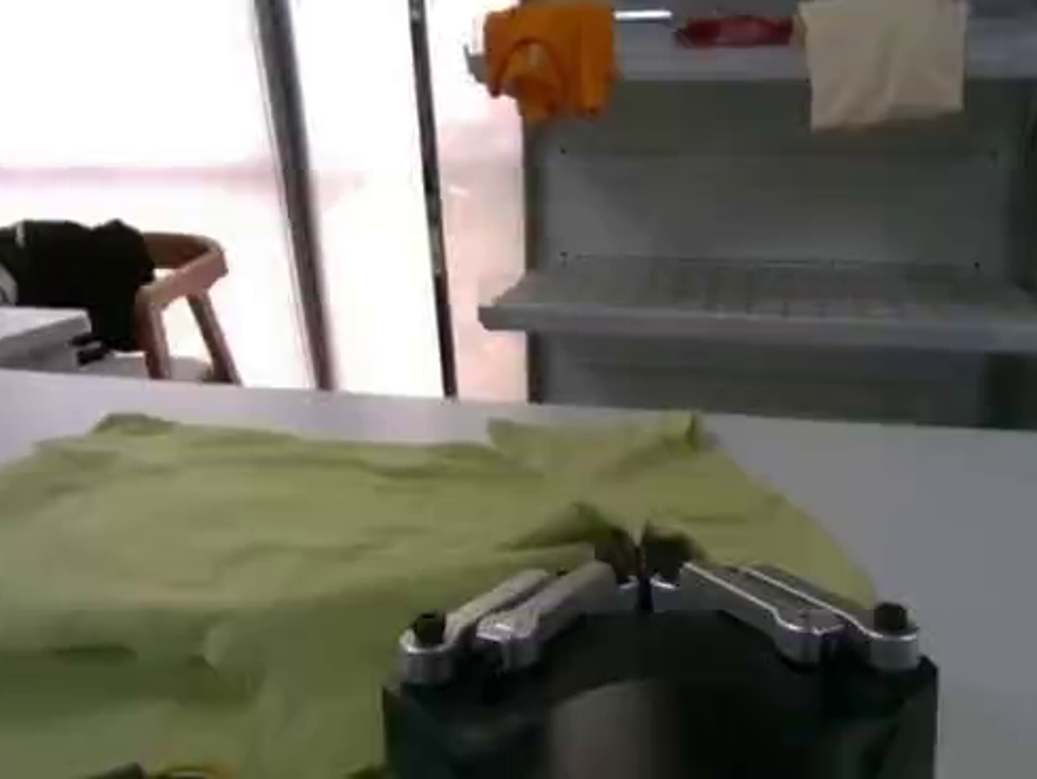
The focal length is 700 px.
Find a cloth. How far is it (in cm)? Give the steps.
Pixel: (881, 45)
Endpoints: (807, 64), (963, 64)
Size in the image = 963 - 807 = 156 px
Actual size ≈ 19.6 cm
Depth = focal length · actual size / size in the image = 700 · 19.6 / 156 = 87.9 cm
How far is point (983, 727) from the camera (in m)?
0.254
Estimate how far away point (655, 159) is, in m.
1.336
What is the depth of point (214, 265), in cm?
153.4
